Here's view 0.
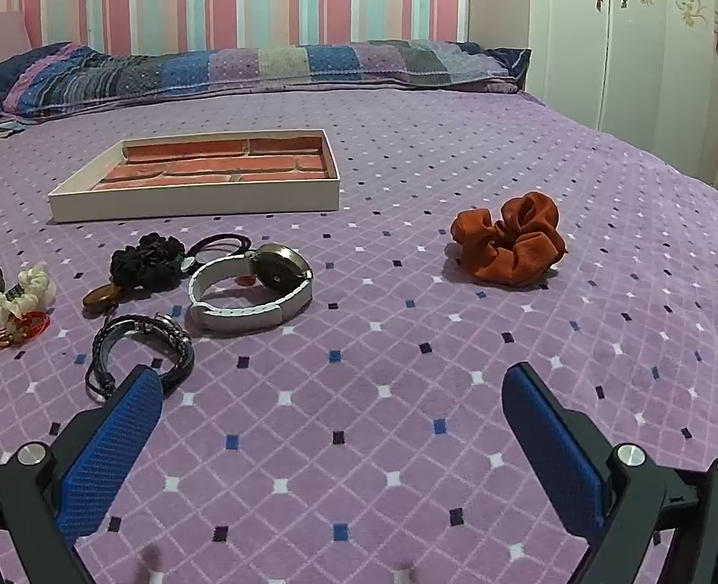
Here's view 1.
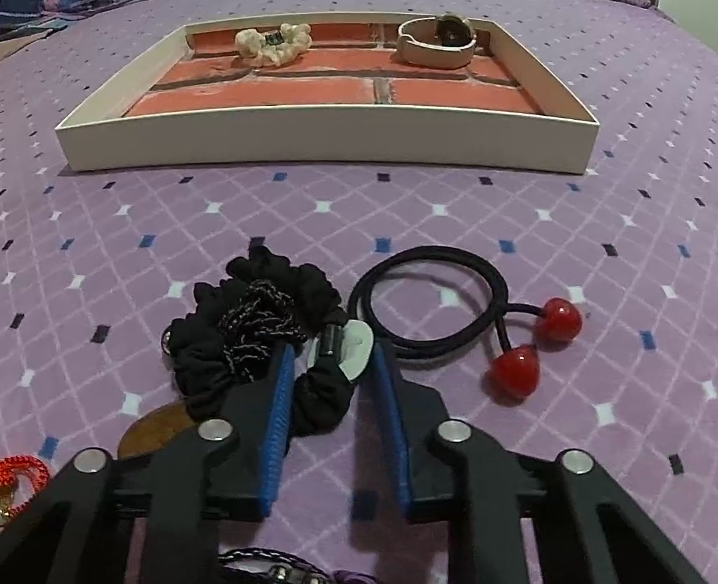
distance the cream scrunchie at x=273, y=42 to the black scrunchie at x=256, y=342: 12.8 inches
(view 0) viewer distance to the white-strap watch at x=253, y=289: 11.3 inches
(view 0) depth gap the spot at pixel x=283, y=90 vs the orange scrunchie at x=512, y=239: 33.2 inches
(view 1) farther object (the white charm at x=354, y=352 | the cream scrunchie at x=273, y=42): the cream scrunchie
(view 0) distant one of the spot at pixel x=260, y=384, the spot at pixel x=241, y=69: the spot at pixel x=241, y=69
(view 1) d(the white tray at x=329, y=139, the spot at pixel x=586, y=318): 5.8 inches
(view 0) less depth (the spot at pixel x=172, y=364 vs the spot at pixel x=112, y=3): the spot at pixel x=172, y=364
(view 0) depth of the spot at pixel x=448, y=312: 10.6 inches
